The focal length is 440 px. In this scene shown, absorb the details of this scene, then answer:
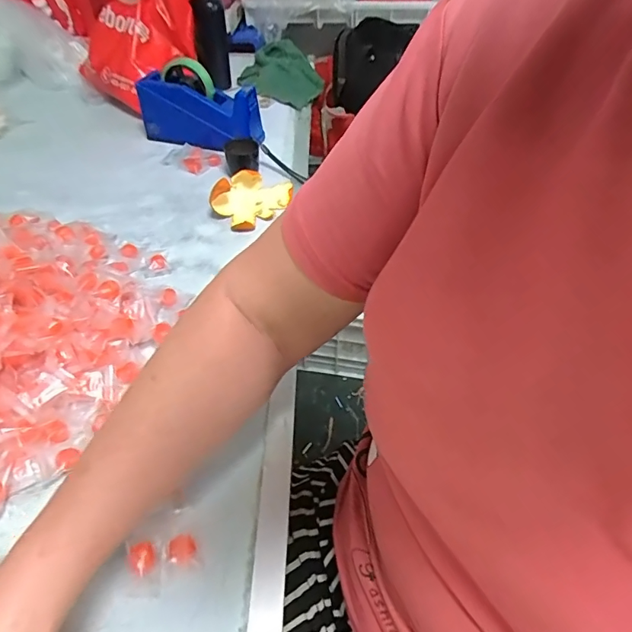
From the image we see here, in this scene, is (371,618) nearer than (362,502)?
Yes

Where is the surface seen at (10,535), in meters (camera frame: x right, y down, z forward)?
(-0.239, 0.172, 0.345)

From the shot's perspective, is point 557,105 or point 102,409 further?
point 102,409

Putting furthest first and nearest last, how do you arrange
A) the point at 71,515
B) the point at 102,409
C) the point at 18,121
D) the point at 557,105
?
the point at 18,121
the point at 102,409
the point at 71,515
the point at 557,105

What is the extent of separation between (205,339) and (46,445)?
0.207m

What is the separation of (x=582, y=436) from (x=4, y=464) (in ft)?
1.380

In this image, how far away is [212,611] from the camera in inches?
12.44

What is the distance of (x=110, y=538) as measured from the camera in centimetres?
25.9

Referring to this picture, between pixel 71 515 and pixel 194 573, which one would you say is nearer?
pixel 71 515

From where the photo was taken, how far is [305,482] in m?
0.459

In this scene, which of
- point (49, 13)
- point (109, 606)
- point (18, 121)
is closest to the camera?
point (109, 606)

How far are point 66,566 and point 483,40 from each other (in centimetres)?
32.8

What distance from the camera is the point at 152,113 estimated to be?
2.458 ft

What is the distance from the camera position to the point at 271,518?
35.9 cm

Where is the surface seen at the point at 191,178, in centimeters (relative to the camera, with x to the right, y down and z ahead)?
(-20.0, -22.1, 71.1)

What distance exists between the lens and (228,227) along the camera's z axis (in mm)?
624

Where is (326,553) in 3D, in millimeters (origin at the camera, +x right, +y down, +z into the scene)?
(9, 214, 398)

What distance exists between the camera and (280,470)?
0.386 m

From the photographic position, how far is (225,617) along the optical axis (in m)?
0.314

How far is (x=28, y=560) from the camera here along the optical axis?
0.790 feet

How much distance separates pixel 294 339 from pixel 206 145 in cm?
58.8

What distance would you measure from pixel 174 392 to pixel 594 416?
233 mm

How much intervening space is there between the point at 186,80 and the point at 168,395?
652 mm
